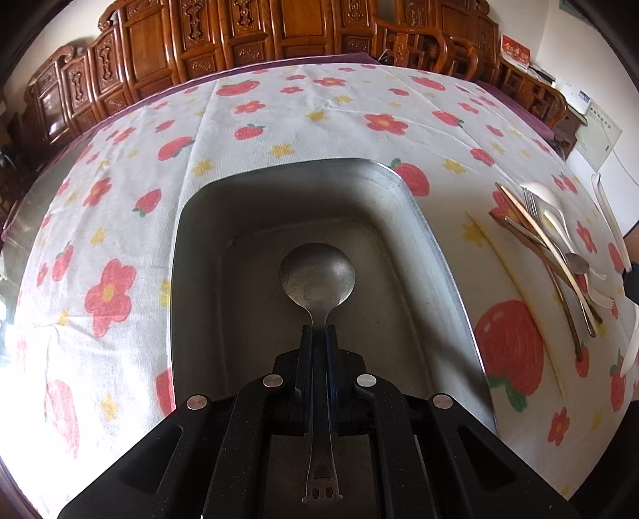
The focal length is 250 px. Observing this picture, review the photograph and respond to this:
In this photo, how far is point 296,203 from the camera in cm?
15.3

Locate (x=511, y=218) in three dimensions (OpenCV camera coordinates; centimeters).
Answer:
(19.5, -5.4, 18.8)

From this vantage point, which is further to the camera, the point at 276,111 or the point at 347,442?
the point at 276,111

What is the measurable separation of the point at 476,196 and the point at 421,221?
14.5 centimetres

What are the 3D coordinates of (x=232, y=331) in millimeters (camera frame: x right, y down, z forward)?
(-52, 36, 139)

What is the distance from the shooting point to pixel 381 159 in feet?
0.71

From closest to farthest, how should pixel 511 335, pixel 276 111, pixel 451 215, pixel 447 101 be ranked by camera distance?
pixel 511 335 < pixel 451 215 < pixel 276 111 < pixel 447 101

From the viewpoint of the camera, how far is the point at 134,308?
0.475ft

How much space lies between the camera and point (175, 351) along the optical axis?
8.2cm

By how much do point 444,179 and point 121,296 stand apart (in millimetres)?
307

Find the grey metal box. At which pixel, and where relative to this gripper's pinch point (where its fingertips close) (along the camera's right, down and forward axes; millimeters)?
(403, 188), offset (46, -80, -8)

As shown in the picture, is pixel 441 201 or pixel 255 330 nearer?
pixel 255 330

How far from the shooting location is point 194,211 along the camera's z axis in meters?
0.12

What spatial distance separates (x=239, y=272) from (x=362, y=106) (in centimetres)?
27.7

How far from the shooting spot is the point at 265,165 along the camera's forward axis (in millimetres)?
211

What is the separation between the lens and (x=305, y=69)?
37.1cm

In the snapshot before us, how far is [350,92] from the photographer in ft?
0.99

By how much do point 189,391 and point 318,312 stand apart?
7.8 centimetres

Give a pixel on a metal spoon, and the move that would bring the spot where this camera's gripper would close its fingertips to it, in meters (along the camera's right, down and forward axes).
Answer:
[318,276], offset (0.000, -0.032, 0.010)
